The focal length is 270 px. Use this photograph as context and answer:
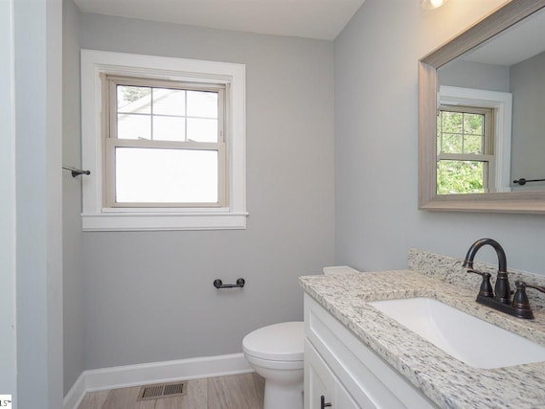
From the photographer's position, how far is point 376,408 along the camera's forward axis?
0.66 meters

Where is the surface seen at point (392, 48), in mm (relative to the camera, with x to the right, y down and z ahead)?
(630, -821, 1440)

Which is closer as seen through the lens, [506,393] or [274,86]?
[506,393]

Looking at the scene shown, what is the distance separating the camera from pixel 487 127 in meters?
0.98

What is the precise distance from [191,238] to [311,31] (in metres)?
1.71

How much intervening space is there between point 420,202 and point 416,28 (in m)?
0.81

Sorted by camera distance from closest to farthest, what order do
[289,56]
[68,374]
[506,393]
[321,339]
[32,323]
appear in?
1. [506,393]
2. [32,323]
3. [321,339]
4. [68,374]
5. [289,56]

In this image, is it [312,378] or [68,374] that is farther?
[68,374]

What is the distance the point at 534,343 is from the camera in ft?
2.21

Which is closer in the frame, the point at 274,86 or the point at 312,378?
the point at 312,378

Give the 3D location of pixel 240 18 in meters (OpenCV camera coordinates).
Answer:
(-0.21, -1.23, 1.82)

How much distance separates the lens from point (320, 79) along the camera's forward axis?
2.10 m

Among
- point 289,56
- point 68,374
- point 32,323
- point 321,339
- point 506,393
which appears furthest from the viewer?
point 289,56

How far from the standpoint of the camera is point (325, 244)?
2117 millimetres

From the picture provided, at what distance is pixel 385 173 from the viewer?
1.52 meters

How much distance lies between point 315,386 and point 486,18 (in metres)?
1.44

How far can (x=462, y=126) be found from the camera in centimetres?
108

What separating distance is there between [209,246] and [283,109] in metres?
1.14

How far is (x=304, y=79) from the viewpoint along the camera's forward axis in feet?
6.77

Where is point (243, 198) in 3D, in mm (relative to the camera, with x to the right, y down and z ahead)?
(-206, -42, 1974)

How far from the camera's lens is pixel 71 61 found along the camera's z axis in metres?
1.63

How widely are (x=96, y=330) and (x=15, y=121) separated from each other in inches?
60.4

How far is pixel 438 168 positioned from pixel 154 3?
186 cm
